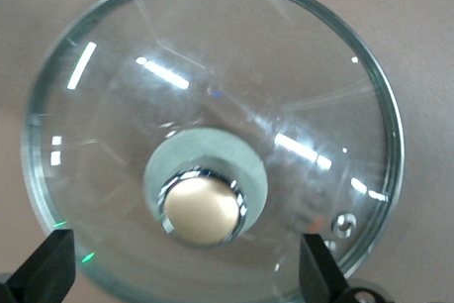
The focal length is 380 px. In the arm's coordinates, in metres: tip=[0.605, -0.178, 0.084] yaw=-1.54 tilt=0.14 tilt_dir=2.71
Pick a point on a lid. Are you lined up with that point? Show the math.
Lid: at (214, 138)
Going straight down, the gripper lands at: (193, 225)
Gap right in the image ≈ 0.010 m
Gap up in the image ≈ 0.039 m
Image right, in the arm's axes = (cos(yaw), sin(yaw)) = (cos(-1.54), sin(-1.54)) = (0.031, -1.000)
Image up, in the arm's axes = (-sin(yaw), cos(yaw)) = (1.000, 0.031)
Move = gap right × image right + gap up × image up = 0.010 × (0.031, -1.000) + 0.039 × (1.000, 0.031) = (0.039, -0.009) m
Goal = tip + move = (0.605, -0.178) + (0.039, -0.009) = (0.644, -0.187) m
Distance to move = √(0.039² + (-0.009)²) = 0.040 m
Lined up (within 0.02 m)? 0.040 ≥ 0.02, so no
